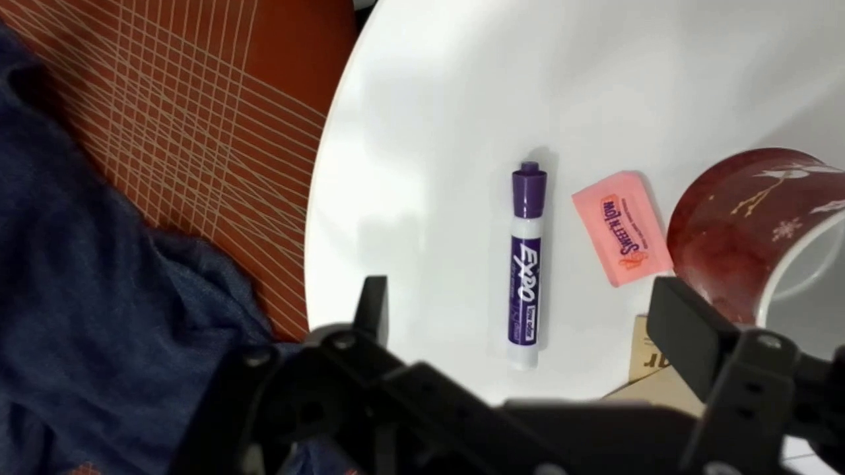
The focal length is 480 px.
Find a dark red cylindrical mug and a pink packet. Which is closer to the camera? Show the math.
Dark red cylindrical mug: at (755, 225), depth ≈ 20.3 cm
Pink packet: at (614, 208), depth ≈ 26.2 cm
Comparison: 20.3 < 26.2
Closer to the camera: dark red cylindrical mug
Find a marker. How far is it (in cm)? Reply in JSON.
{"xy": [529, 179], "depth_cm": 24.6}
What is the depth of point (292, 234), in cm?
56.1
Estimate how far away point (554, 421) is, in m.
0.091
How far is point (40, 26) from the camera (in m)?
0.506
